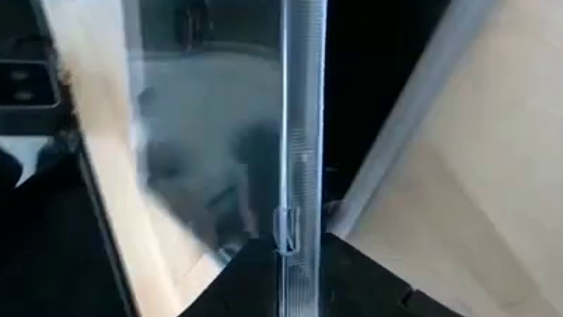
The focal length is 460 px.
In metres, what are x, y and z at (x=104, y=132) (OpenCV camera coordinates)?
(-0.109, -0.016, 0.274)

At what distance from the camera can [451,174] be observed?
11.7 cm

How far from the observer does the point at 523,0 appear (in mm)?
104

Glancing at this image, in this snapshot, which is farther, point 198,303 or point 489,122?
point 489,122

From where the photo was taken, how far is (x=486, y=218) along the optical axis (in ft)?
0.363

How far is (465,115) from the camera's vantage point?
11.3cm

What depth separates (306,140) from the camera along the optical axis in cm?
9.8

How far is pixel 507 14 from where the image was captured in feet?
0.349

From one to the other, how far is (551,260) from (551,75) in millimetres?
40

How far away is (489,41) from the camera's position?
0.109m

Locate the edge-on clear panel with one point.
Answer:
(303, 115)

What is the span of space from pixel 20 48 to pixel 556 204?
35.2 cm

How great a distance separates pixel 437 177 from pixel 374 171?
0.017 m

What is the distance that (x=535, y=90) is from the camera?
10.3 centimetres

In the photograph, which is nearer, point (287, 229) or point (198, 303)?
point (198, 303)

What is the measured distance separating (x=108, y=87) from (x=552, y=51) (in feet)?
0.759

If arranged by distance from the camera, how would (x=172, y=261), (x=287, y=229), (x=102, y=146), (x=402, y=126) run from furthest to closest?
(x=102, y=146)
(x=172, y=261)
(x=402, y=126)
(x=287, y=229)

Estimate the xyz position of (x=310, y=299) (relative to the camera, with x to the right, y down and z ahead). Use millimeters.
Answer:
(6, 31, 101)
